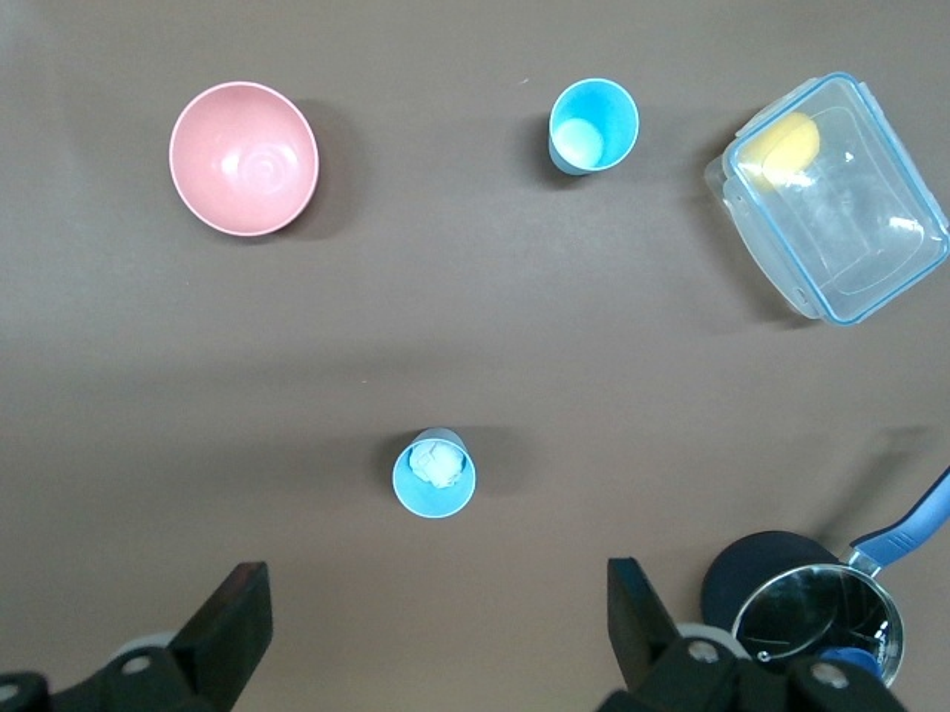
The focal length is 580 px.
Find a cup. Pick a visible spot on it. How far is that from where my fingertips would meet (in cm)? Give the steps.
Where the fingertips would meet: pixel (440, 567), depth ~ 16.4 cm
Cup: pixel (595, 117), depth ~ 54.8 cm
Forward = object depth - fingertip depth = 54.8 - 16.4 = 38.4 cm
Right of the fingertips ~ 12.3 cm
Down from the fingertips ~ -29.0 cm
Distance = sqrt(forward**2 + right**2 + down**2) = sqrt(38.4**2 + 12.3**2 + (-29.0)**2) = 49.7 cm
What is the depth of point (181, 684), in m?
0.097
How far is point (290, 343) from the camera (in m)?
0.589
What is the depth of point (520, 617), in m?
0.633
